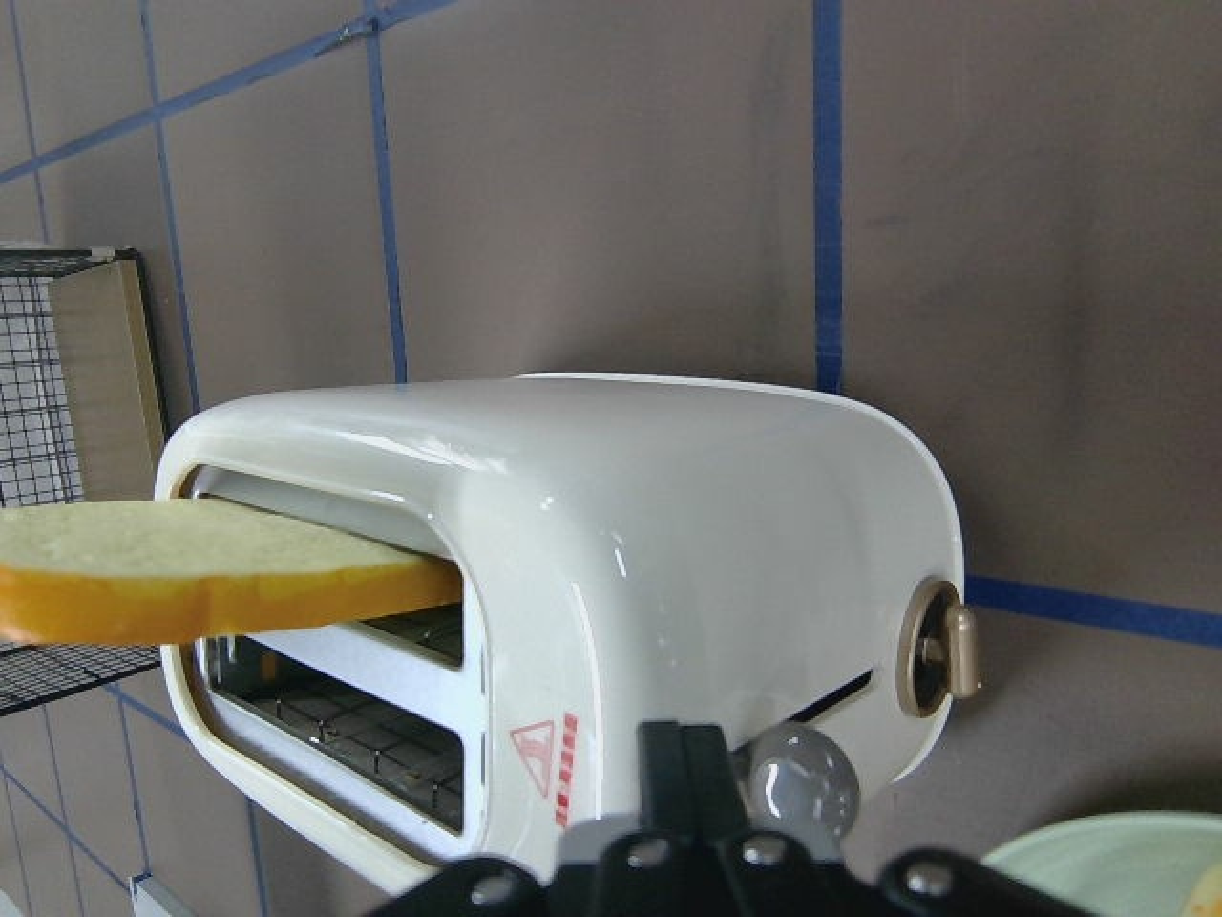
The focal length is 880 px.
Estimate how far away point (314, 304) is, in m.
0.507
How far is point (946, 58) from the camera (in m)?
0.268
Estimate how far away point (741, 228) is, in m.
0.322
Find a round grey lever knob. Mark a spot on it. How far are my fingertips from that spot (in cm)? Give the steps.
Where the fingertips would meet: at (681, 785), depth ≈ 16.0 cm
Round grey lever knob: at (797, 780), depth ≈ 17.1 cm
Forward = object depth - fingertip depth = 17.1 - 16.0 = 1.1 cm
Right of the fingertips ≈ 2.3 cm
Down from the fingertips ≈ 0.3 cm
Total distance = sqrt(forward^2 + right^2 + down^2) = sqrt(1.1^2 + 2.3^2 + 0.3^2) = 2.6 cm
